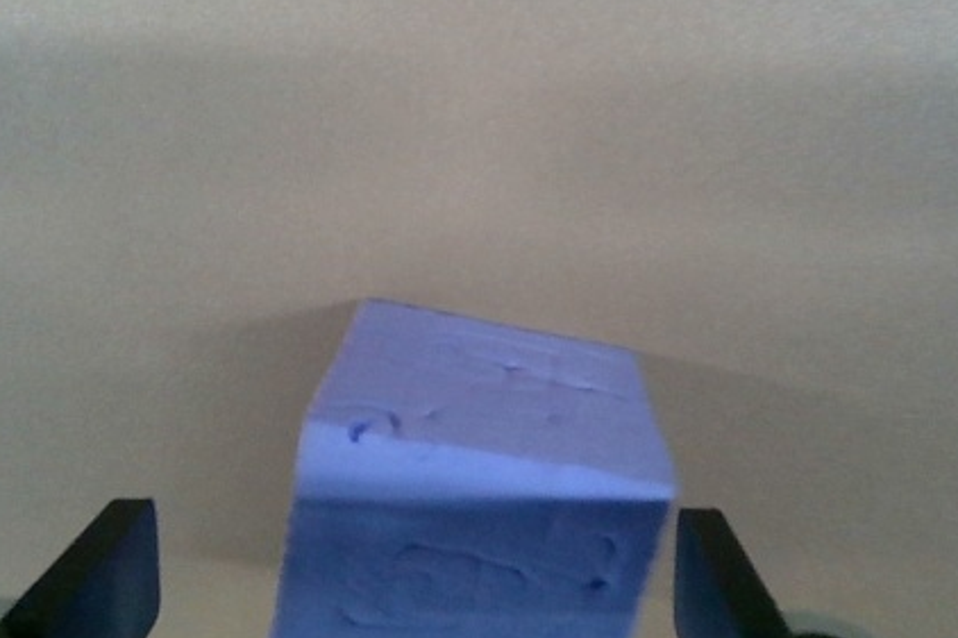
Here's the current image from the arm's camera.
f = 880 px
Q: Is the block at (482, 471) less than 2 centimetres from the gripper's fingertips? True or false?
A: false
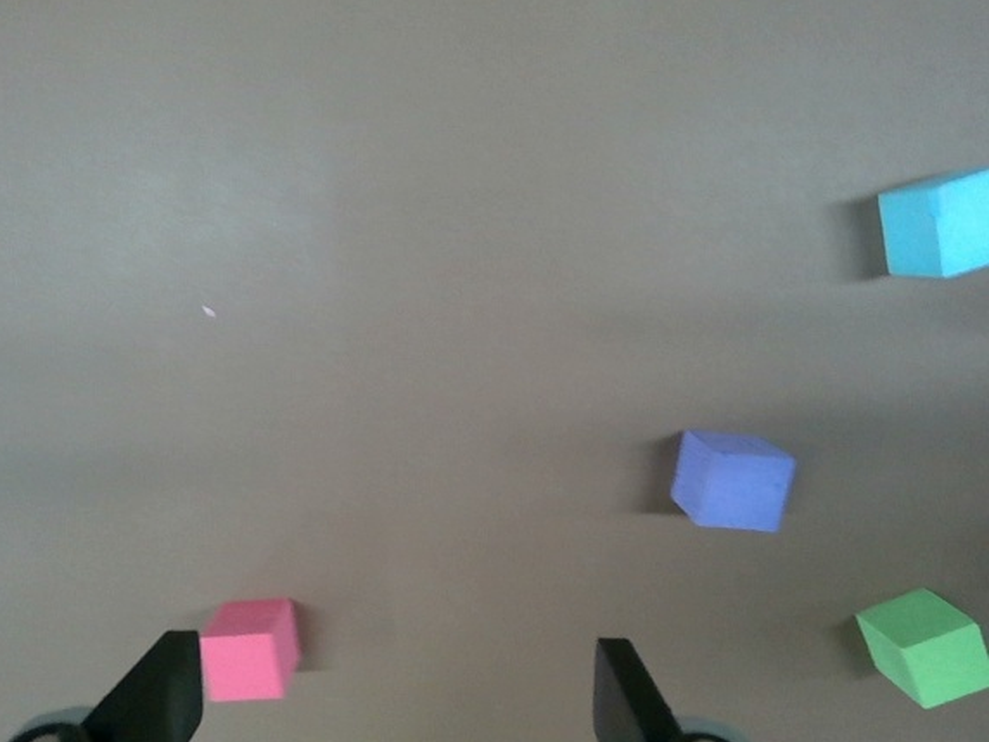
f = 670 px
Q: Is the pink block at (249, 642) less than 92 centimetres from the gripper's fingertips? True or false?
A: true
